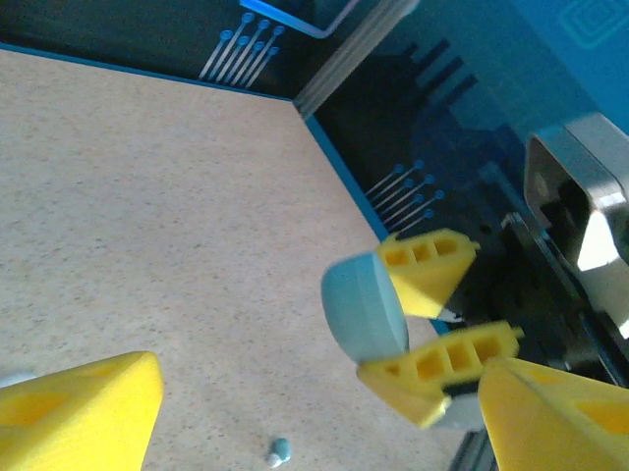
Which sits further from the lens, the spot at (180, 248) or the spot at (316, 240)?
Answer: spot at (316, 240)
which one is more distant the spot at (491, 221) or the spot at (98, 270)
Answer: spot at (491, 221)
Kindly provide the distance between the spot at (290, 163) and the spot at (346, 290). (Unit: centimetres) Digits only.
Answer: 57.0
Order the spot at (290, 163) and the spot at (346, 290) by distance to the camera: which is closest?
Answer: spot at (346, 290)
